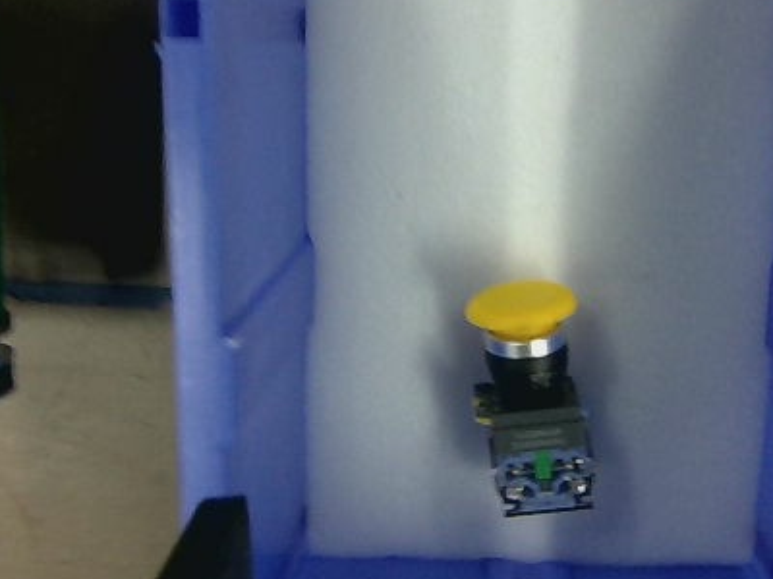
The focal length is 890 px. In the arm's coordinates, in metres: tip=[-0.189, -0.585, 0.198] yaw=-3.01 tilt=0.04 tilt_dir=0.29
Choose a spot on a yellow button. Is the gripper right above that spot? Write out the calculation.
Yellow button: pixel (518, 311)
Spot straight below the gripper: (505, 298)
Offset right in the image ~ 0.005 m
Offset up in the image ~ -0.004 m
Image right, in the arm's axes = (cos(yaw), sin(yaw)) = (cos(-3.01), sin(-3.01)) = (-0.991, -0.131)
Image up, in the arm's axes = (-sin(yaw), cos(yaw)) = (0.131, -0.991)
Move = offset right * image right + offset up * image up = 0.005 * (-0.991, -0.131) + (-0.004) * (0.131, -0.991) = (-0.005, 0.003) m
New position = tip + move = (-0.189, -0.585) + (-0.005, 0.003) = (-0.194, -0.582) m
Distance to move = sqrt((-0.005)**2 + 0.003**2) = 0.006 m
Lined up (within 0.02 m)? 0.006 < 0.02, so yes
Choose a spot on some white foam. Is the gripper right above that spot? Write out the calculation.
White foam: pixel (553, 45)
Spot straight below the gripper: (505, 298)
Offset right in the image ~ 0.019 m
Offset up in the image ~ 0.095 m
Image right, in the arm's axes = (cos(yaw), sin(yaw)) = (cos(-3.01), sin(-3.01)) = (-0.991, -0.131)
Image up, in the arm's axes = (-sin(yaw), cos(yaw)) = (0.131, -0.991)
Move = offset right * image right + offset up * image up = 0.019 * (-0.991, -0.131) + 0.095 * (0.131, -0.991) = (-0.006, -0.097) m
New position = tip + move = (-0.189, -0.585) + (-0.006, -0.097) = (-0.195, -0.682) m
Distance to move = sqrt((-0.006)**2 + (-0.097)**2) = 0.097 m
Lined up (within 0.02 m)? 0.097 >= 0.02, so no
